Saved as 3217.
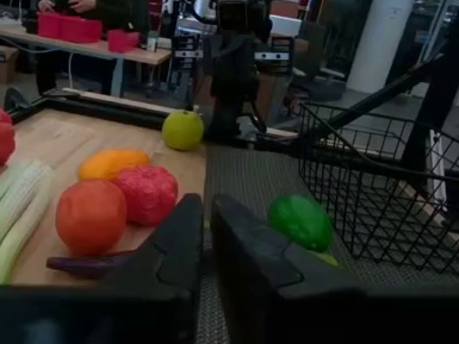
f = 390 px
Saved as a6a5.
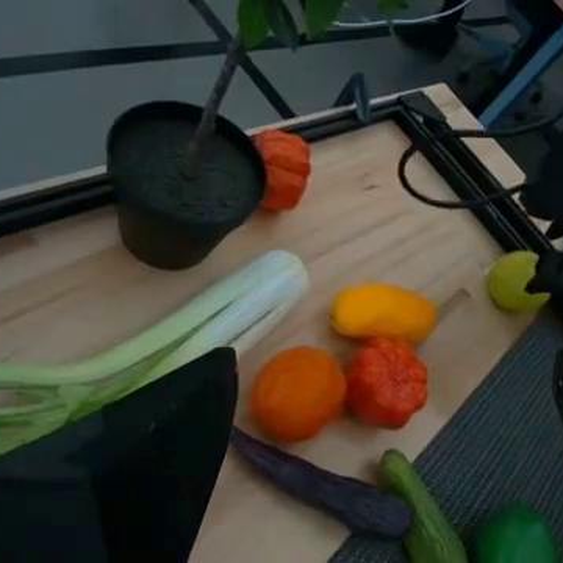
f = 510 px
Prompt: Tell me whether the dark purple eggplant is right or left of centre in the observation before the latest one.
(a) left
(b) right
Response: a

